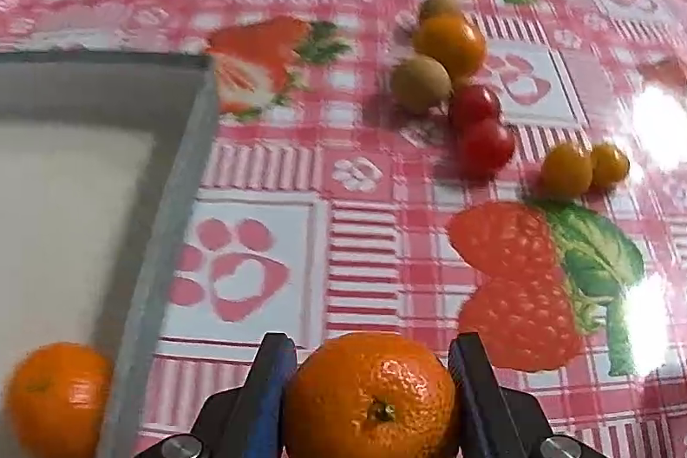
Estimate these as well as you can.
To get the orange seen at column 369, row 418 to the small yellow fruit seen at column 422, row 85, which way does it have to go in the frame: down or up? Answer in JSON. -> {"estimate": "up"}
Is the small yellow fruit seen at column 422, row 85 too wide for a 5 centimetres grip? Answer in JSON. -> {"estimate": false}
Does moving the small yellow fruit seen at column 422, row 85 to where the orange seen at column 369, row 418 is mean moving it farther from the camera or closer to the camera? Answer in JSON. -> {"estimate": "closer"}
